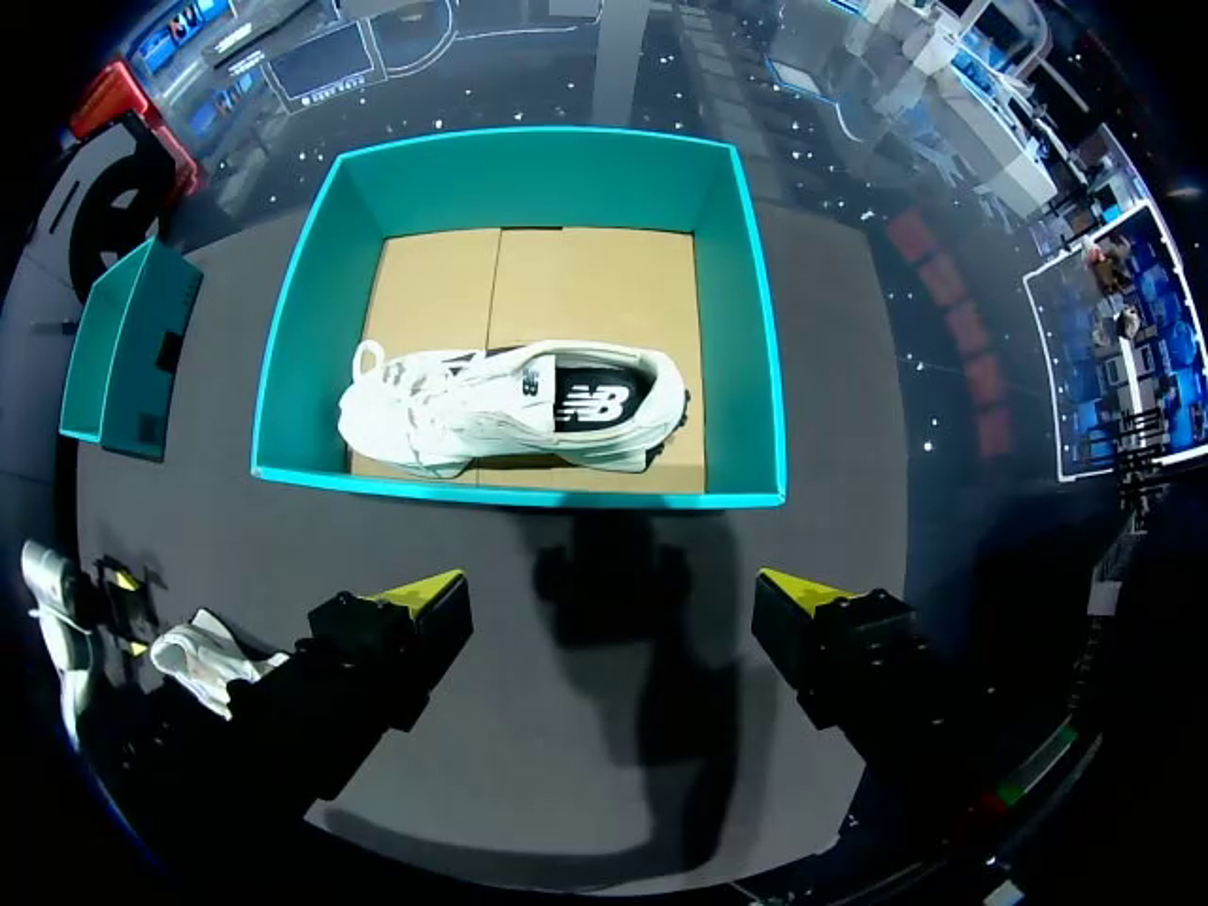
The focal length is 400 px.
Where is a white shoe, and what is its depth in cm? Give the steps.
Pixel: (512, 401)
Opposite edges: (513, 348), (514, 456)
Apparent span = sqrt((514 - 513)**2 + (456 - 348)**2) = 108 px
True span ~ 7.4 cm
Depth = focal length * true span / apparent span = 400 * 7.4 / 108 = 27.4 cm
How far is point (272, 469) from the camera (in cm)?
20.2
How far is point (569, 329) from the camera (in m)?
0.38
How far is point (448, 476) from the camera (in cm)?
34.2
